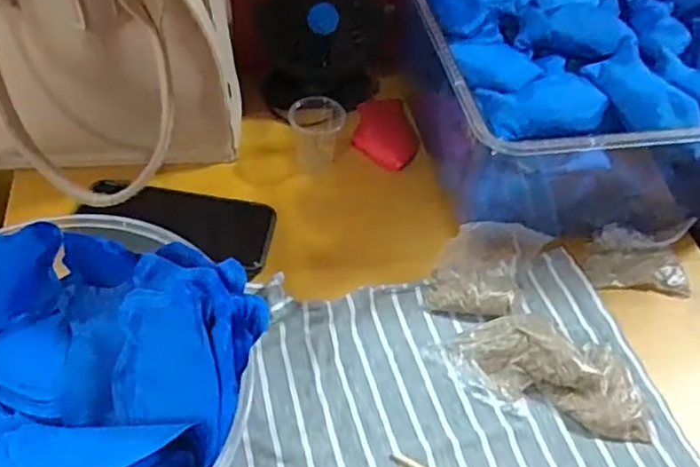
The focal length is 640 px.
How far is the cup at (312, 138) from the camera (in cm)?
58.6
